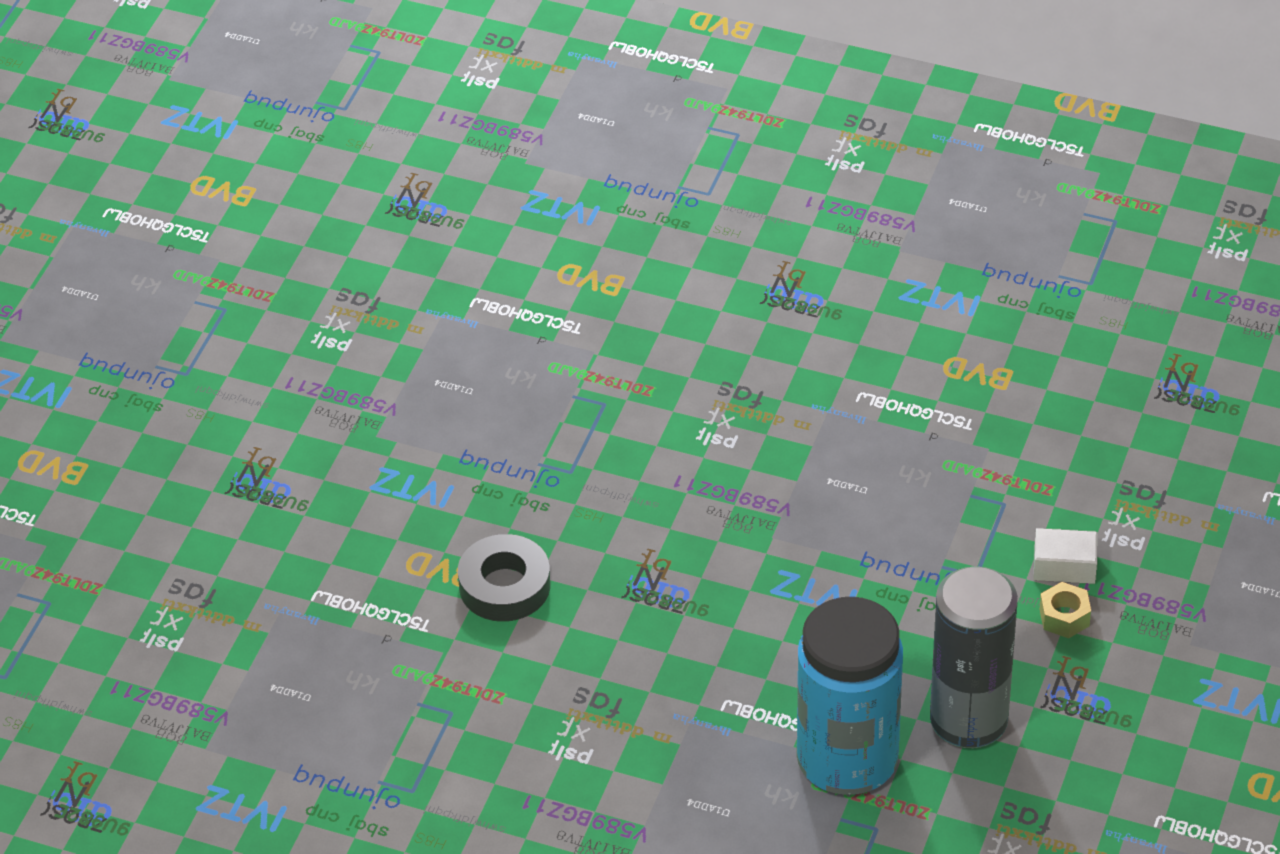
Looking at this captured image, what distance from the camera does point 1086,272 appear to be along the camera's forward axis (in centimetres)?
291.5

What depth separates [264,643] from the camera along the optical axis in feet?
8.818

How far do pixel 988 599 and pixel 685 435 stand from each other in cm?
36.1

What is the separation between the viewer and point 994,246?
293.6 cm

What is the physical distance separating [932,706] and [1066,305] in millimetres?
417

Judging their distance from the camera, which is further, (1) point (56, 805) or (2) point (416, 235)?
(2) point (416, 235)

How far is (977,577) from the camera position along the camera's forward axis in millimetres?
2539

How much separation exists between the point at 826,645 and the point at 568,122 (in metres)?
0.681

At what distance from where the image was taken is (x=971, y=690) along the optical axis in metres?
2.562

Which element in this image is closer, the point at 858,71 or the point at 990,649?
the point at 990,649

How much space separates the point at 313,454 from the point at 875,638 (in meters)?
0.505

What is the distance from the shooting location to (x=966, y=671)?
2548 millimetres

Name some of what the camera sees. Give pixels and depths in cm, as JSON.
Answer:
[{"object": "nut", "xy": [1063, 620], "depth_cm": 266.4}, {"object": "block", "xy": [1065, 556], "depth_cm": 269.4}]

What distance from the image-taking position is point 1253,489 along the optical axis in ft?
9.070

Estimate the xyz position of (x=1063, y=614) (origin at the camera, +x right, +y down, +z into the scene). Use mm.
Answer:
(291, 129, 2668)

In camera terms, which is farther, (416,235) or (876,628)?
(416,235)

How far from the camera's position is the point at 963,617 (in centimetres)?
251.6

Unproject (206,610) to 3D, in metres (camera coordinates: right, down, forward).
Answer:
(-0.303, 0.128, 2.709)
